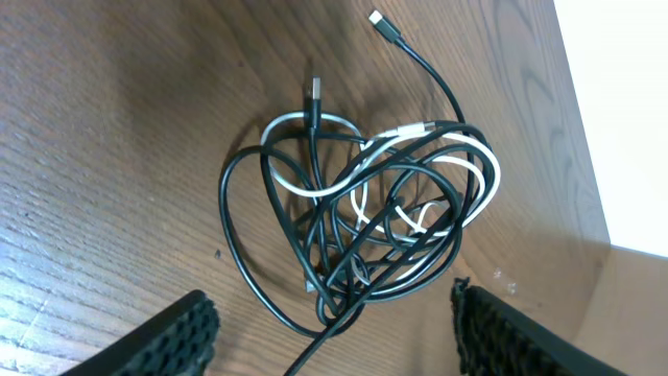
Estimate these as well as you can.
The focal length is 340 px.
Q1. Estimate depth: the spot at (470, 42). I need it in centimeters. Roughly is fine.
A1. approximately 32 cm

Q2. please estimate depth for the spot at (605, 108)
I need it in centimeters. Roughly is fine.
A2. approximately 50 cm

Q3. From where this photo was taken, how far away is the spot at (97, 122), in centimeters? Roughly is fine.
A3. approximately 15 cm

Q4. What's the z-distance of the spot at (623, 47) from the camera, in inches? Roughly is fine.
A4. approximately 16 in

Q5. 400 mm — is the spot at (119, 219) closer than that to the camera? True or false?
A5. true

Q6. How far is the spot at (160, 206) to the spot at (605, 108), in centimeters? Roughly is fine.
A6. approximately 61 cm

